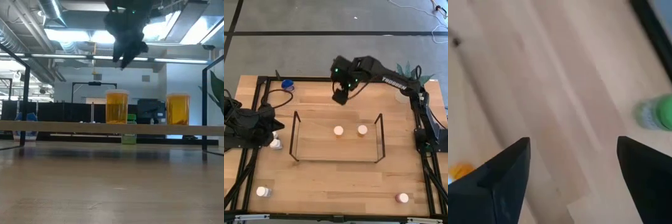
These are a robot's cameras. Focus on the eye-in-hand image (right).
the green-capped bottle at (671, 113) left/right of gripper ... right
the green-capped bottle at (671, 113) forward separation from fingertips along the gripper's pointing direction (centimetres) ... 11.9
